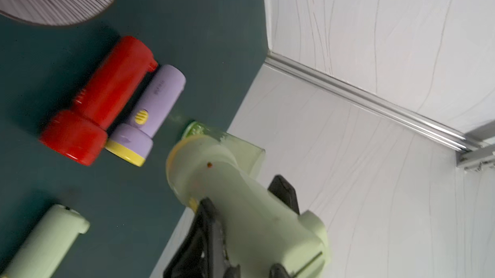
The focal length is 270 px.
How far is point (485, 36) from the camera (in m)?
0.41
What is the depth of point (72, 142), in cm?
23.1
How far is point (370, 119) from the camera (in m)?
0.72
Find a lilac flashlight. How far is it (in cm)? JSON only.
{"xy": [129, 144], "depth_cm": 30.0}
